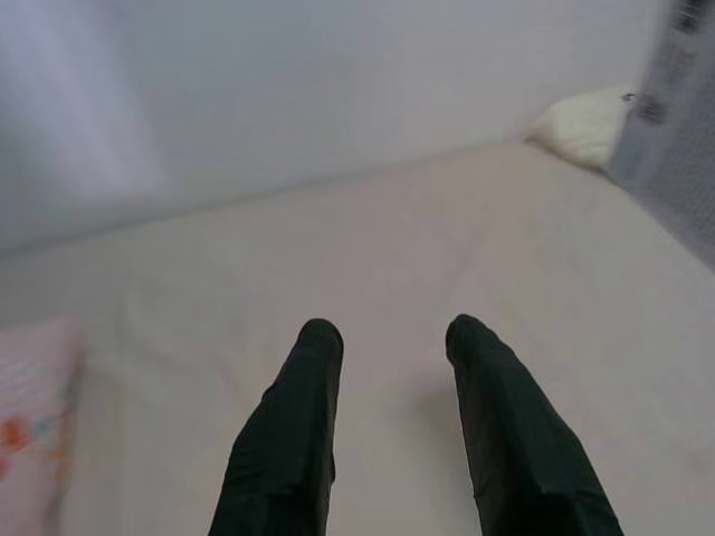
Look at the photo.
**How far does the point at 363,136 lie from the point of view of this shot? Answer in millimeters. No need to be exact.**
879 millimetres

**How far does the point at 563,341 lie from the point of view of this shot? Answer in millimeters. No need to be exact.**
537 millimetres

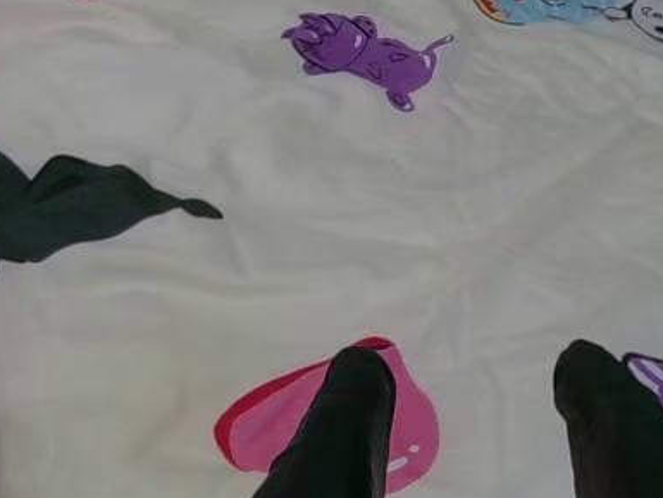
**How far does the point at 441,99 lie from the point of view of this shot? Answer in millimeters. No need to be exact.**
417 millimetres

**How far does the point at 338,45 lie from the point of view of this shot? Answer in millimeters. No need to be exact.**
460 millimetres

